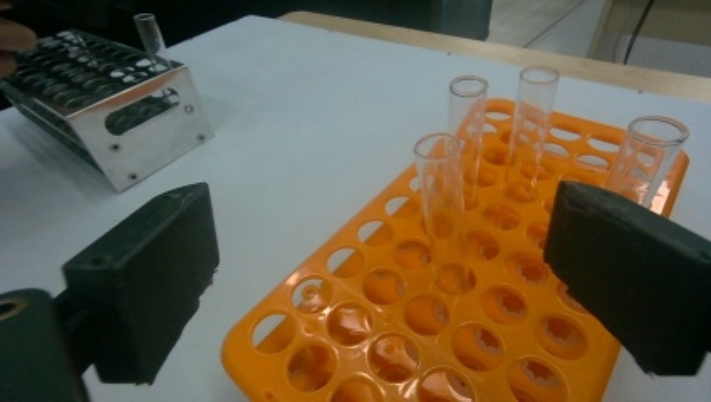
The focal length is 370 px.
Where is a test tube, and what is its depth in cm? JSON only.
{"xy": [438, 148], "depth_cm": 12.2}
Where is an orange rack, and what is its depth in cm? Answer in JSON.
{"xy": [356, 334], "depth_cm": 14.7}
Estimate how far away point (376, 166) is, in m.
0.30
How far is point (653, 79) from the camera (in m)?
0.39
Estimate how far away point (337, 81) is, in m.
0.42
